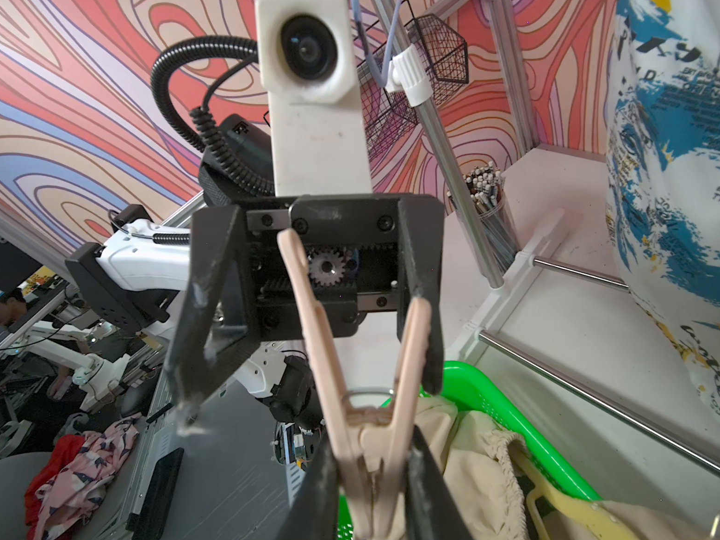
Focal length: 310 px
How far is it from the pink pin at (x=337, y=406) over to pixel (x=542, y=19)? About 82.6 cm
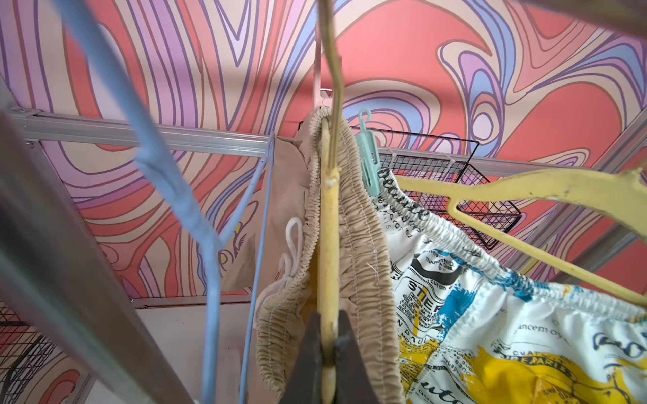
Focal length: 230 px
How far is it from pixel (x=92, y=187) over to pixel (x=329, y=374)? About 57.4 cm
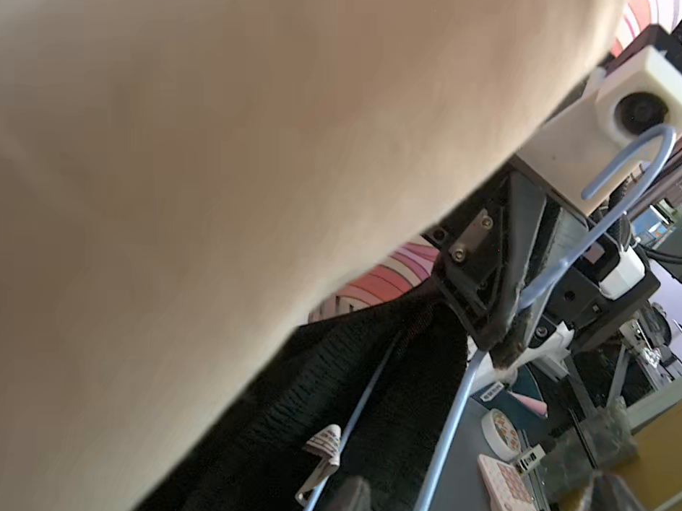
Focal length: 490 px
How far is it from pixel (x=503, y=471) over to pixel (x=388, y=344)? About 68.0 cm
